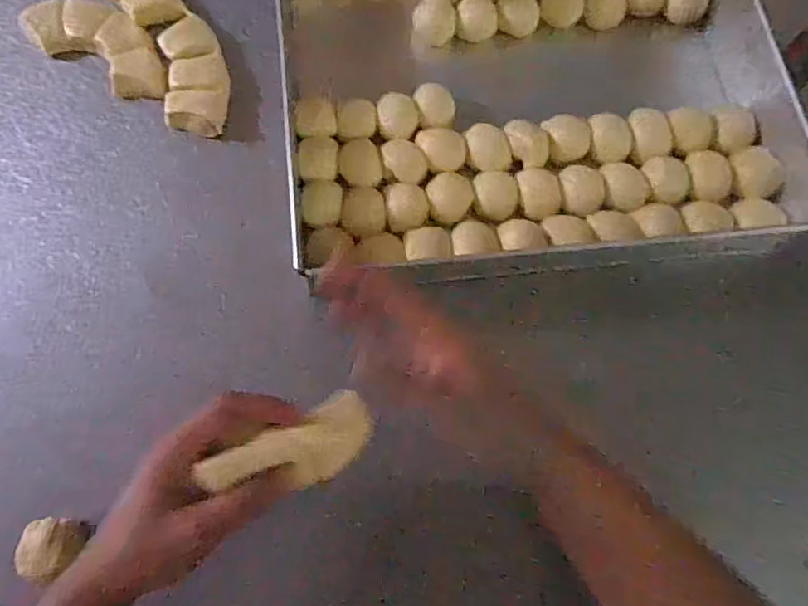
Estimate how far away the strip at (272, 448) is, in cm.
31.5
